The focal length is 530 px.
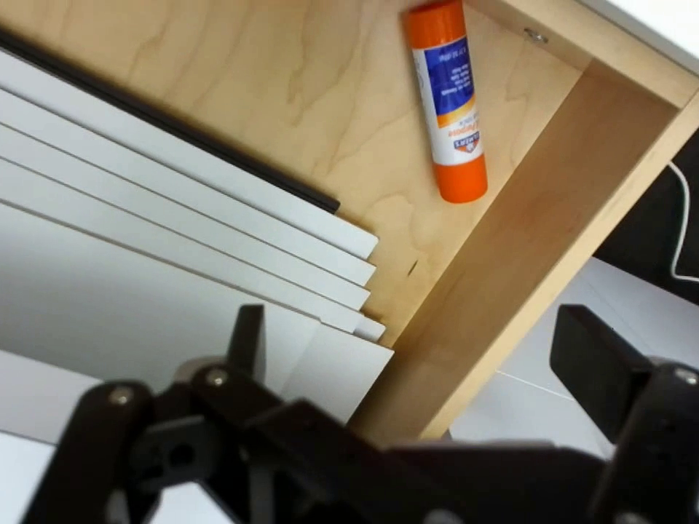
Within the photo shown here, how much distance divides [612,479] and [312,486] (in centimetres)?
4.3

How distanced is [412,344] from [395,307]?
0.089 feet

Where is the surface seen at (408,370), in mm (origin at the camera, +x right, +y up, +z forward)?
(38, -71, 351)

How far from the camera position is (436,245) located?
34.7 centimetres

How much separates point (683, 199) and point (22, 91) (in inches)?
50.60

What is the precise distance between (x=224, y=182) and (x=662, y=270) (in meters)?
1.264

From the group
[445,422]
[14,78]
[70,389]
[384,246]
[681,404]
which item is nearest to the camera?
[681,404]

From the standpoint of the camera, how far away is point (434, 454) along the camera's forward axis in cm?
9.5

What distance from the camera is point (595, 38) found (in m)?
0.219

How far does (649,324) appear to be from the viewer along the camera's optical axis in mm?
861

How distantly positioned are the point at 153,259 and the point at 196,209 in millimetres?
39

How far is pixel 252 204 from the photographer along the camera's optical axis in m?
0.298

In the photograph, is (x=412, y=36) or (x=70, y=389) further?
(x=412, y=36)

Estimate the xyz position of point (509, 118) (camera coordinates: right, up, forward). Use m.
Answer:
(0.090, 0.081, 0.311)

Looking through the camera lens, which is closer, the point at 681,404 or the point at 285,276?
the point at 681,404

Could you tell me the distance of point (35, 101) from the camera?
25.5 centimetres

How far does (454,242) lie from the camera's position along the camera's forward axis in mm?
348

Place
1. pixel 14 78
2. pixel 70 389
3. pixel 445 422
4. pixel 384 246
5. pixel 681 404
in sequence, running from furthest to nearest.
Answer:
1. pixel 384 246
2. pixel 445 422
3. pixel 14 78
4. pixel 70 389
5. pixel 681 404

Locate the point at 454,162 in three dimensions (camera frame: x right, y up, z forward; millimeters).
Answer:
(58, 56, 305)

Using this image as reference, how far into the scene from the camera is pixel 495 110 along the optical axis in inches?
12.12

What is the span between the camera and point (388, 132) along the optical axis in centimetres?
30.4

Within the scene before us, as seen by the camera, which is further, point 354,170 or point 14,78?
point 354,170

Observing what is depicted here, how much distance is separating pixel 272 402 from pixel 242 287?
0.219 m
